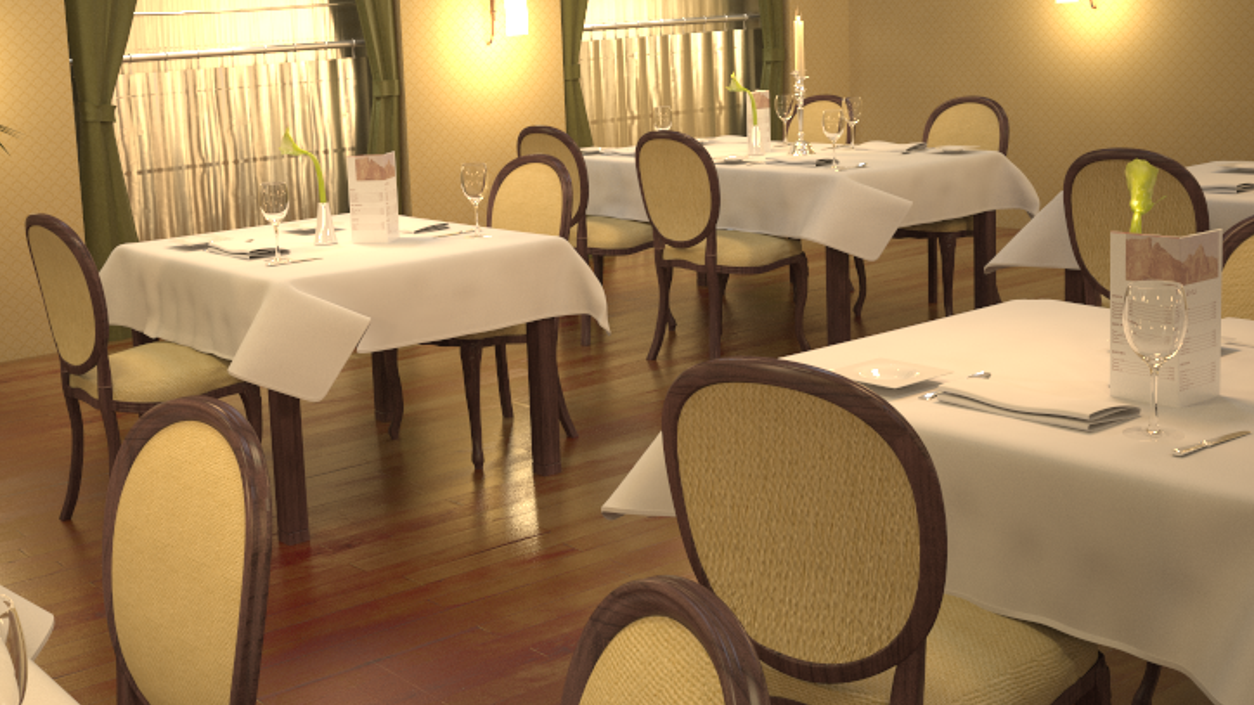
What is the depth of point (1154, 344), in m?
2.247
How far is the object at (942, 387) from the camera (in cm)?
262.8
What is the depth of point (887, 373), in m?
2.675
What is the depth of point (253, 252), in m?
4.696
